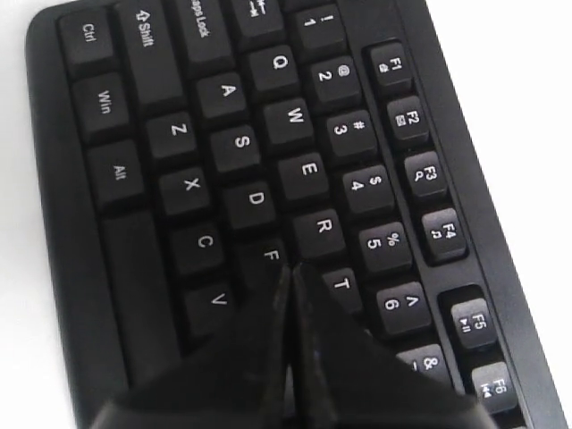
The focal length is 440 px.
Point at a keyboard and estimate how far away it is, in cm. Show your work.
Pixel: (225, 140)
Opposite edges: (45, 214), (495, 214)
Size in pixels = 495 − 45 = 450 px
Real size ≈ 14.6 cm
Distance = focal length × real size / size in pixels = 440 × 14.6 / 450 = 14.3 cm
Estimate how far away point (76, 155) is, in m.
0.146
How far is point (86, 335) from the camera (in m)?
0.138
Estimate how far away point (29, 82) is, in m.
0.153
